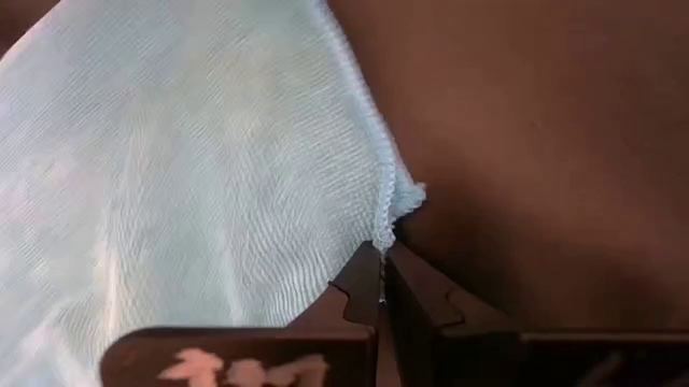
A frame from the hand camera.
In camera coordinates, the spot at pixel (122, 178) has a depth of fourteen centimetres.
In camera coordinates, the spot at pixel (387, 124) has a depth of eleven centimetres.
In camera coordinates, the spot at pixel (252, 43) has a depth of thirteen centimetres.
In camera coordinates, the spot at pixel (334, 80) has a depth of twelve centimetres.
In camera coordinates, the spot at pixel (490, 253) has a depth of ten centimetres.
In camera coordinates, the spot at pixel (194, 49) has a depth of thirteen centimetres.
